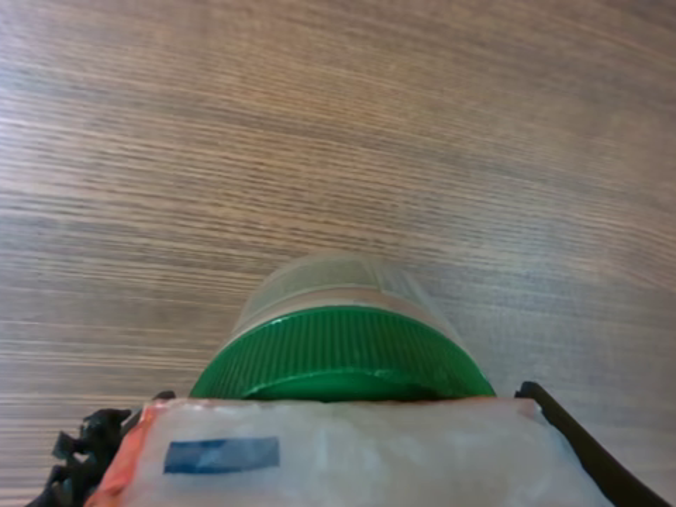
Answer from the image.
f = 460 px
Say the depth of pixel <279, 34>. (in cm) 21.1 centimeters, roughly.
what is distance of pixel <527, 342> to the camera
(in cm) It's about 26.4 centimeters away.
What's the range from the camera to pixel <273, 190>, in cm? It's 21.9 centimeters away.
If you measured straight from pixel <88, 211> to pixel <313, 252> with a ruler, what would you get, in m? ~0.102 meters
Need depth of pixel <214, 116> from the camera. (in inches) Its depth is about 8.2 inches.
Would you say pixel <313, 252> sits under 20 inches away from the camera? Yep
